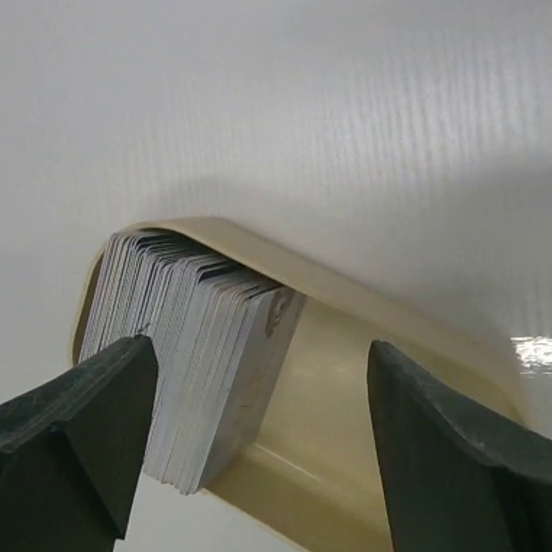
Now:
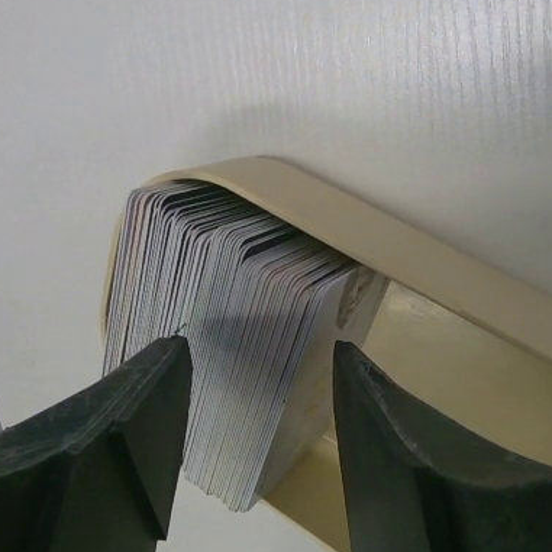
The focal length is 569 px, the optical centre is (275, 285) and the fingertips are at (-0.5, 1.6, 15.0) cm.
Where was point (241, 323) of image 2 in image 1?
[195, 330]
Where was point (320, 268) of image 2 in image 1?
[255, 288]
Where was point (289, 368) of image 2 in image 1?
[230, 368]
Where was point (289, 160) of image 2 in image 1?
[224, 218]
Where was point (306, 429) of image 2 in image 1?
[243, 423]
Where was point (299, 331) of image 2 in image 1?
[238, 335]
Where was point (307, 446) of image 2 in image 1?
[245, 439]
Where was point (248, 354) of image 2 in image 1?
[199, 355]
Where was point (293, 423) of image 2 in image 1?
[232, 418]
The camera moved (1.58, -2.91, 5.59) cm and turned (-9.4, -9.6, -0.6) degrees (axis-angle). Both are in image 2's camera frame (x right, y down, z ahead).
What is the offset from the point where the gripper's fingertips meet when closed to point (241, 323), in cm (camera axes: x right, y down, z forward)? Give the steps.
Same point in image 1: (195, 330)
Lens distortion: small
With the camera's turn undone = (195, 330) rotated by (9.4, 9.6, 0.6) degrees = (291, 236)
Parallax in y = 236 − 323 = -87 px
Pixels from centre = 236 − 285 = -49 px
Depth = (focal length × move down − pixels from centre × move ahead) / parallax = (569 × (-2.91) − (-49) × 5.59) / (-87) = (-1655.79 − (-273.91)) / (-87) = -1381.88 / (-87) = 15.9 cm
Right of the camera = (x − centre x) × depth / focal length = (241 − 275) × 15.9 / 569 = -1.0 cm
Down from the camera = (y − centre y) × depth / focal length = (323 − 285) × 15.9 / 569 = 1.1 cm
Offset = (right, down, depth) − fingertips = (-1.0, 1.1, 15.9) − (-0.5, 1.6, 15.0) = (-0.5, -0.5, 0.9) cm
Between the fingers? maybe
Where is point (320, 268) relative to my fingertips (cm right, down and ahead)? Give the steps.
Same point in image 1: (255, 288)
Lens distortion: small
With the camera's turn undone = (255, 288) rotated by (9.4, 9.6, 0.6) degrees = (352, 194)
Parallax in y = 194 − 268 = -74 px
Pixels from centre = 194 − 285 = -91 px
Depth = (focal length × move down − pixels from centre × move ahead) / parallax = (569 × (-2.91) − (-91) × 5.59) / (-74) = (-1655.79 − (-508.69)) / (-74) = -1147.1 / (-74) = 15.5 cm
Right of the camera = (x − centre x) × depth / focal length = (320 − 275) × 15.5 / 569 = 1.2 cm
Down from the camera = (y − centre y) × depth / focal length = (268 − 285) × 15.5 / 569 = -0.5 cm
Offset = (right, down, depth) − fingertips = (1.2, -0.5, 15.5) − (-0.5, 1.6, 15.0) = (1.7, -2.1, 0.5) cm
Between the fingers? no
